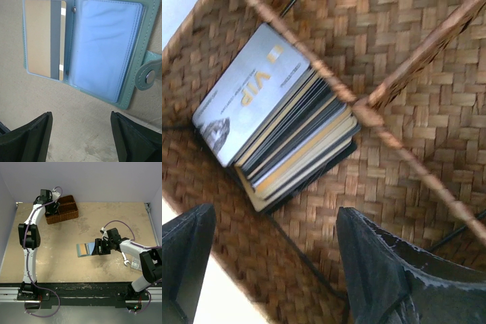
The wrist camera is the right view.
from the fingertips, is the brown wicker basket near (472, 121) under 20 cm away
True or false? True
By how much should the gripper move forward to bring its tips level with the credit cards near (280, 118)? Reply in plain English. 7.3 cm ahead.
